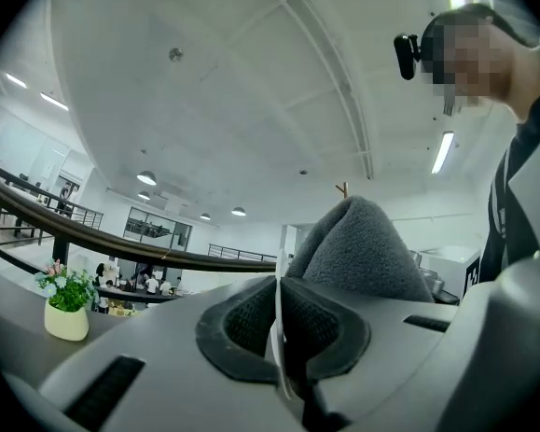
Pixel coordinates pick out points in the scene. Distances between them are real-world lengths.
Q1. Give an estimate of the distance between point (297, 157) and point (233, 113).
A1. 1.95 m

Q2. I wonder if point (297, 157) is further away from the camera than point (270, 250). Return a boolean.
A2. false

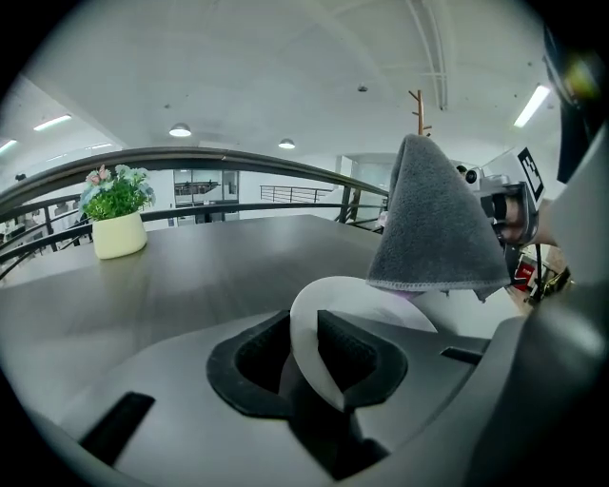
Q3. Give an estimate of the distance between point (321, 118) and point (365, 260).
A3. 5.29 m

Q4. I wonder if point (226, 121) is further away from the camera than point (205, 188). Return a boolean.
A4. false

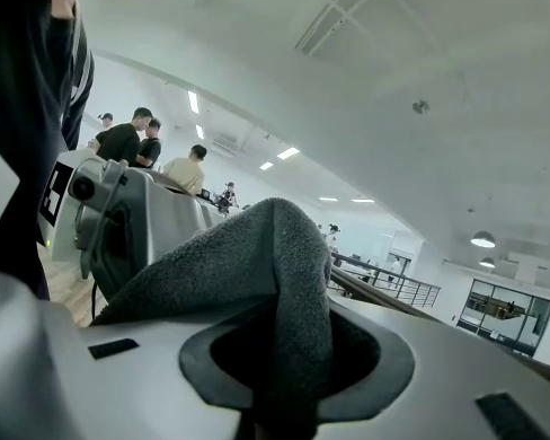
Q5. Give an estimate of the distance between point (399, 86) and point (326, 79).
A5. 1.09 m

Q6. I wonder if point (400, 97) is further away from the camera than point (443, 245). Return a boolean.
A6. false

